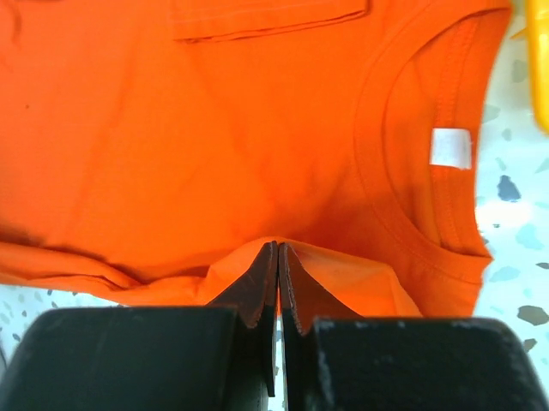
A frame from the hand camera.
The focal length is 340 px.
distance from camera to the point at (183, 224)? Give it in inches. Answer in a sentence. The point at (183, 224) lies at roughly 12.8 in from the camera.
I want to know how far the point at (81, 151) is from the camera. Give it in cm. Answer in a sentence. From the lens, the point at (81, 151) is about 34.5 cm away.
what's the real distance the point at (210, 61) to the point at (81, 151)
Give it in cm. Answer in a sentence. The distance of the point at (210, 61) from the point at (81, 151) is about 17.5 cm.
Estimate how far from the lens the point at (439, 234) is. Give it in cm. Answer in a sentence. The camera sees the point at (439, 234) at a depth of 25.2 cm.
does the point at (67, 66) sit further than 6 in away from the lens Yes.
